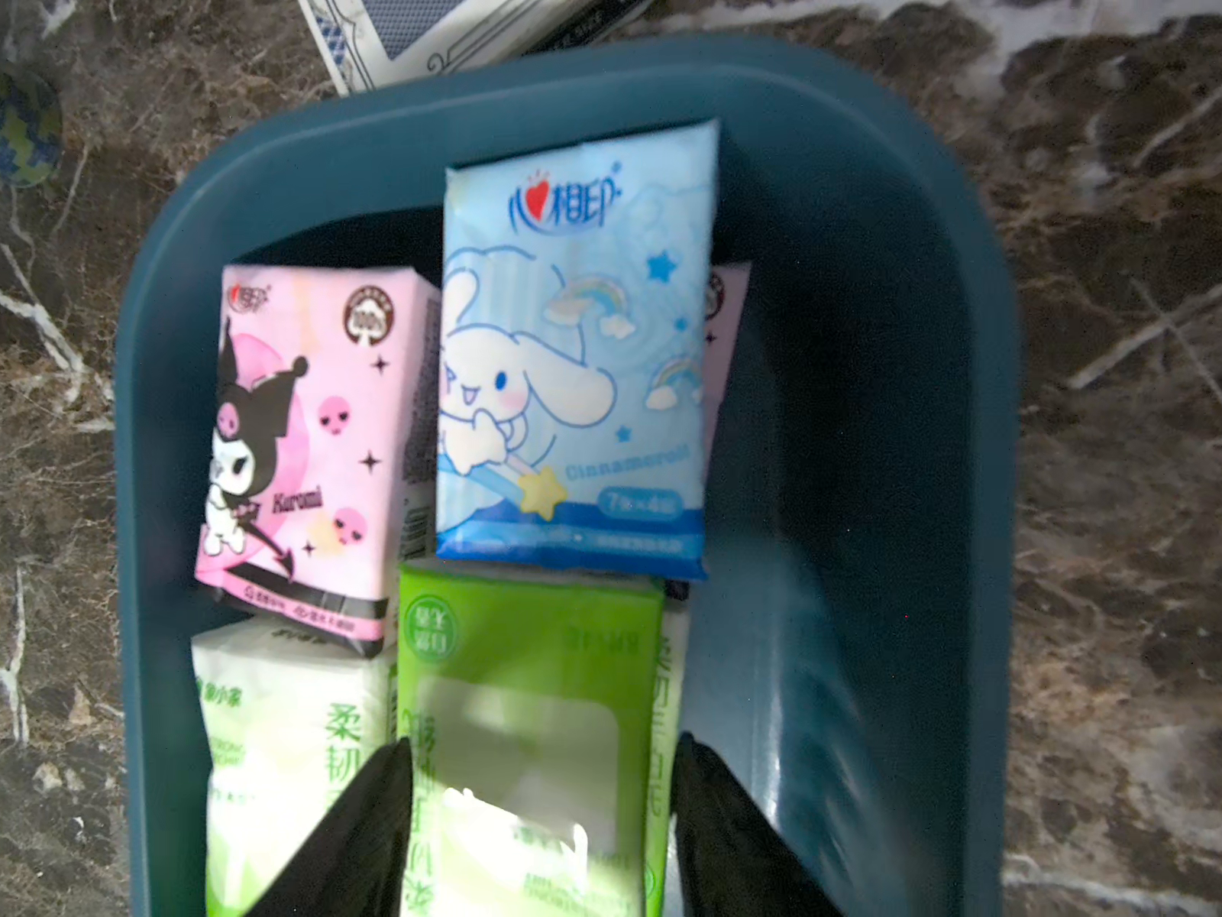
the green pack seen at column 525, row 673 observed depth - 9.6 cm
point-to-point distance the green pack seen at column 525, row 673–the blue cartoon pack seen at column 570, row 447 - 4.0 cm
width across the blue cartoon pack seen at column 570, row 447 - 4.8 cm
